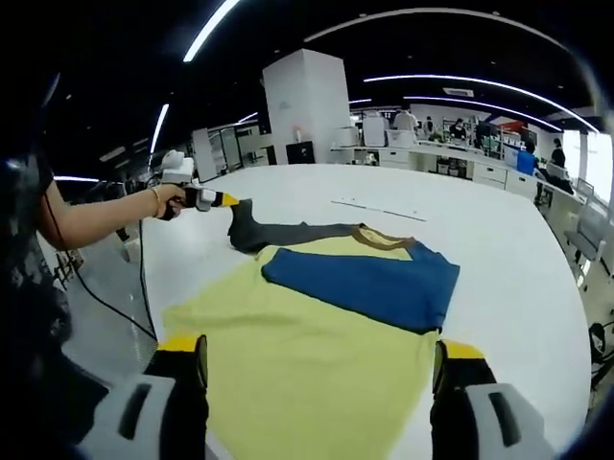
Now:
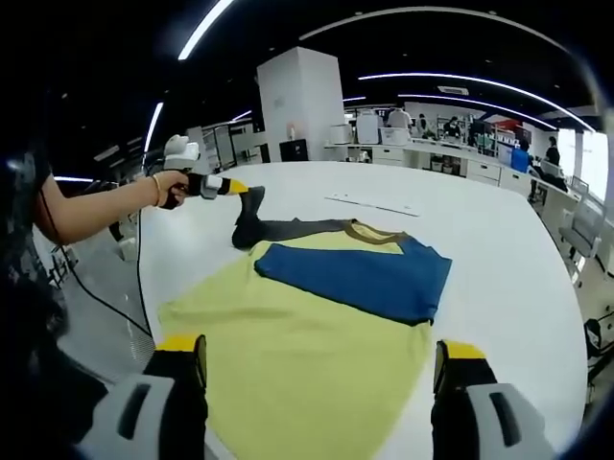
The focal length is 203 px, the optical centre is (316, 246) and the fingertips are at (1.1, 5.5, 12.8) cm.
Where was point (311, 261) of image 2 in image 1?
[318, 266]
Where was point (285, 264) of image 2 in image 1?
[292, 269]
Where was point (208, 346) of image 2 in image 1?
[210, 347]
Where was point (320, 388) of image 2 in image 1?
[327, 395]
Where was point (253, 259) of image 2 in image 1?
[260, 264]
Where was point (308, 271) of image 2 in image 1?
[315, 277]
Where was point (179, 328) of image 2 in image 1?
[183, 331]
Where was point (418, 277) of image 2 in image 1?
[426, 284]
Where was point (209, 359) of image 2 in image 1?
[211, 361]
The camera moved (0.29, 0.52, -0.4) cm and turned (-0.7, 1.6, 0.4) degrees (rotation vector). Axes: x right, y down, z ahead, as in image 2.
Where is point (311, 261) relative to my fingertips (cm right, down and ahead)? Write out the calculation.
Match in image 1: (318, 266)
Lens distortion: small
Without the rotation = (318, 266) rotated by (0.7, -1.6, -0.4) degrees = (312, 264)
Parallax in y = 264 - 261 = 3 px, too small to triangulate
Depth ≈ 34.3 cm
Right of the camera ≈ -1.0 cm
Down from the camera ≈ 2.5 cm
From the fingertips = (right, down, depth) - fingertips = (-1.0, 2.5, 34.3) - (1.1, 5.5, 12.8) = (-2.1, -3.0, 21.5) cm
Between the fingers? no
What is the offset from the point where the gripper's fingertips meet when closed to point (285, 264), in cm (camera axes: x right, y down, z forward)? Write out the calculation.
Match in image 1: (292, 269)
Lens distortion: small
Without the rotation = (292, 269) rotated by (0.7, -1.6, -0.4) degrees = (286, 267)
Parallax in y = 267 - 264 = 3 px, too small to triangulate
Depth ≈ 34.2 cm
Right of the camera ≈ -5.4 cm
Down from the camera ≈ 3.0 cm
From the fingertips = (right, down, depth) - fingertips = (-5.4, 3.0, 34.2) - (1.1, 5.5, 12.8) = (-6.5, -2.5, 21.4) cm
Between the fingers? no
